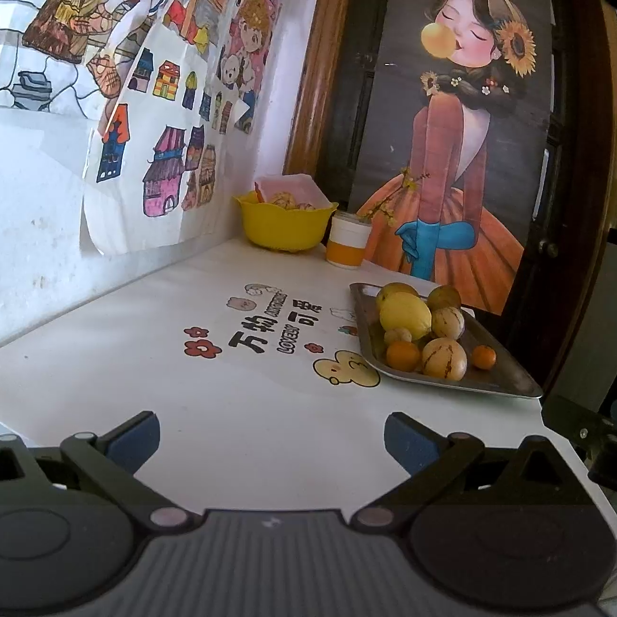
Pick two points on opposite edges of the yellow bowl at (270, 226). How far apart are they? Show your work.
Real span ≈ 16.5 cm
Edges: (242, 217), (325, 229)
Span in pixels = √((325 - 242)² + (229 - 217)²) = 84 px
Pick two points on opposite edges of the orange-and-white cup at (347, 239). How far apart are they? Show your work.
Real span ≈ 7.5 cm
Edges: (329, 236), (366, 244)
Span in pixels = √((366 - 329)² + (244 - 236)²) = 38 px
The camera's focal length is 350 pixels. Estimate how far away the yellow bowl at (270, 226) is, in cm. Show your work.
Distance from the camera = focal length · real span / span in pixels = 350 · 16.5 / 84 = 68.8 cm
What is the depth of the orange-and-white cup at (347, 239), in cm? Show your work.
Distance from the camera = focal length · real span / span in pixels = 350 · 7.5 / 38 = 69.1 cm
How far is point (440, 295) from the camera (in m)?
0.46
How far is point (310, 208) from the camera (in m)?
0.64
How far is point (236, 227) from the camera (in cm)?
73.9
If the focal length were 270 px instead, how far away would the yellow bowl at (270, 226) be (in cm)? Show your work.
Distance from the camera = focal length · real span / span in pixels = 270 · 16.5 / 84 = 53.0 cm
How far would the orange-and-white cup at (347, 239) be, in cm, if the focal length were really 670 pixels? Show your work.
Distance from the camera = focal length · real span / span in pixels = 670 · 7.5 / 38 = 132.2 cm
